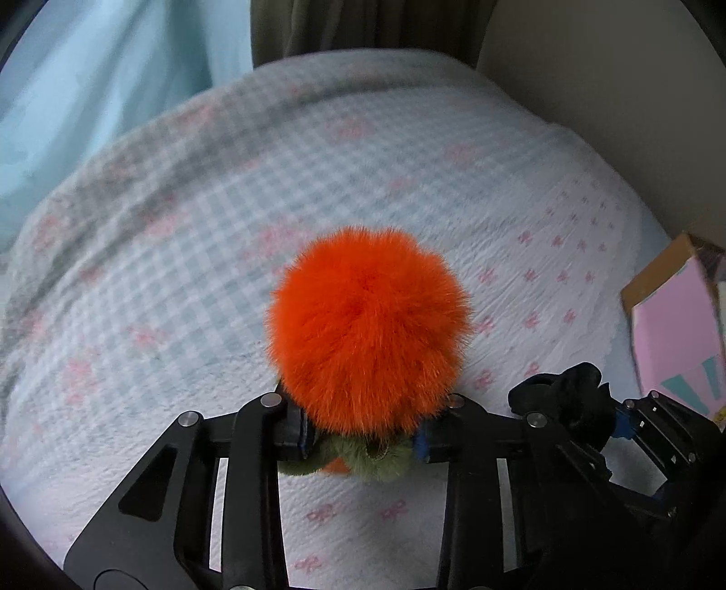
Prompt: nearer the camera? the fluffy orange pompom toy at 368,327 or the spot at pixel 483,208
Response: fluffy orange pompom toy at 368,327

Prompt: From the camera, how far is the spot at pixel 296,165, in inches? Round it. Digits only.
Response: 9

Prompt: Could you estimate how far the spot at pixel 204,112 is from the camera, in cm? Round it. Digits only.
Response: 22

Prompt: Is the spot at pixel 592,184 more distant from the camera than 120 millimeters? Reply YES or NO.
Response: YES

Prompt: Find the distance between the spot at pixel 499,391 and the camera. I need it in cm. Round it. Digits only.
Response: 14

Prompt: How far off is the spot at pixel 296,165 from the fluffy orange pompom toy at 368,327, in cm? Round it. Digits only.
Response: 20

